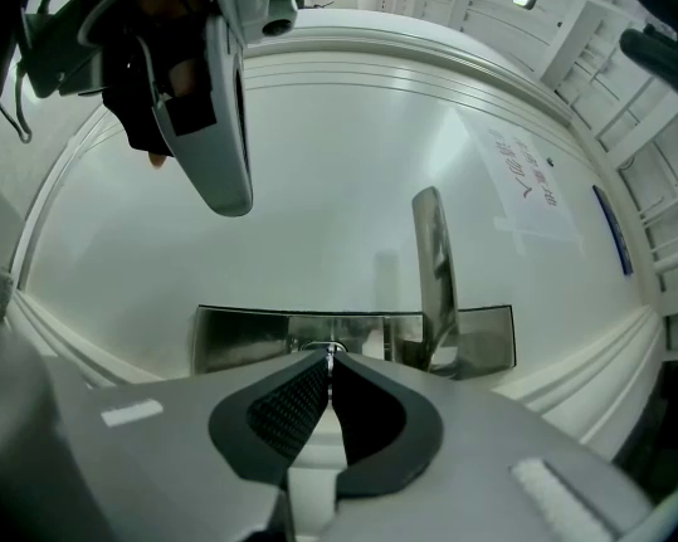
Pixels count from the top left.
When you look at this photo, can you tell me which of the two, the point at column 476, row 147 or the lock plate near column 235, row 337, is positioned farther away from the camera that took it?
The point at column 476, row 147.
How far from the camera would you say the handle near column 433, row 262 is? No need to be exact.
118 mm.
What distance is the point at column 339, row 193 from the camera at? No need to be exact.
205 mm.
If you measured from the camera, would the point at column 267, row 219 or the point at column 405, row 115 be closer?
The point at column 267, row 219.
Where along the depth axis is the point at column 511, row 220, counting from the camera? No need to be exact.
208 mm.
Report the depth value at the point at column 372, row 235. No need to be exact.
192 mm.
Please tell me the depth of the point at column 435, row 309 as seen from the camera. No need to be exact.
111 mm.
